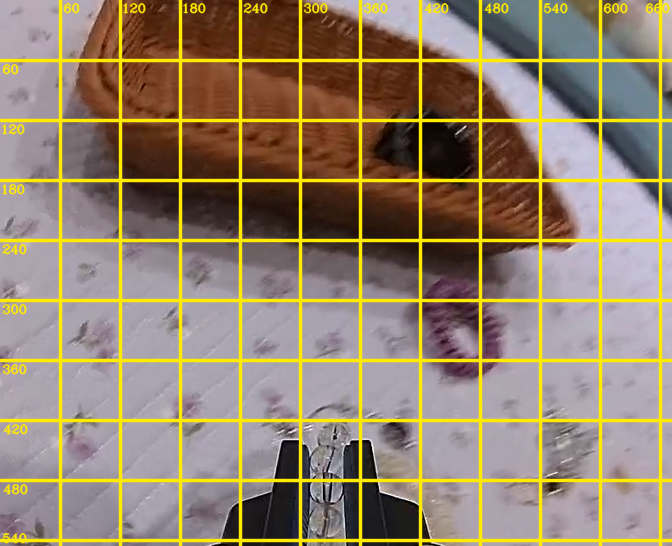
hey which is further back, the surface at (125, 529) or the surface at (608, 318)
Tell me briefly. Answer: My answer is the surface at (608, 318).
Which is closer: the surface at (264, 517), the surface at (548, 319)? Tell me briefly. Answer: It's the surface at (264, 517).
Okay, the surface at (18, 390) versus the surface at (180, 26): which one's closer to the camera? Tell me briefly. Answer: The surface at (18, 390) is nearer.
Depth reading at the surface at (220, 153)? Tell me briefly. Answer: Its depth is about 19.6 cm.
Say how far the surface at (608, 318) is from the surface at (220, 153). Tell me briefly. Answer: Approximately 33.2 cm.
